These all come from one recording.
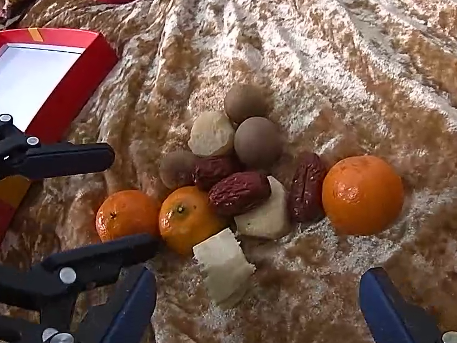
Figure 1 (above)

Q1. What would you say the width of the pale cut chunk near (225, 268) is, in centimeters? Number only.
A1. 2.0

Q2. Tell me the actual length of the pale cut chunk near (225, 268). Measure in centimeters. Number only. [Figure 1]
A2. 2.9

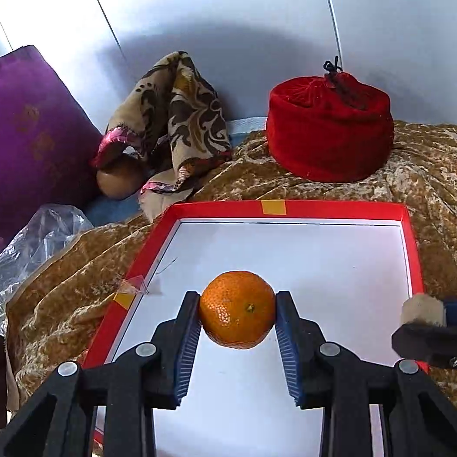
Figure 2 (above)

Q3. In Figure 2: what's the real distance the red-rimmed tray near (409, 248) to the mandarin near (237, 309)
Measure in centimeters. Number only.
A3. 17.8

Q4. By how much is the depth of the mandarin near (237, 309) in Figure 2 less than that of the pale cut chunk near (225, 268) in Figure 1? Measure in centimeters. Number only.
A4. 3.1

